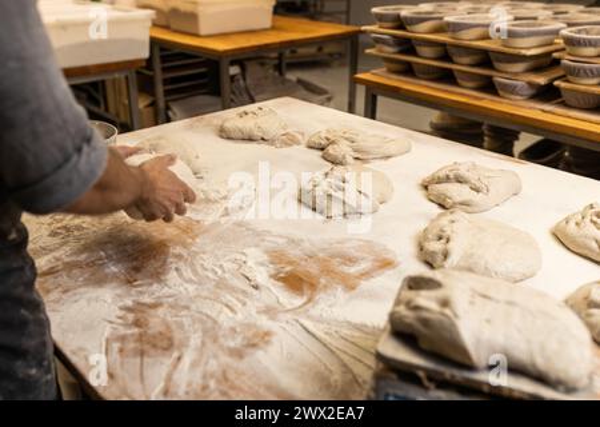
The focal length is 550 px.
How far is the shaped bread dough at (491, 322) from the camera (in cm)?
83.2
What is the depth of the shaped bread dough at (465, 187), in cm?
160.4
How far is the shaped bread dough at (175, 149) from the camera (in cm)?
185.9
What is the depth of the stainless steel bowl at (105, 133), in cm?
169.2
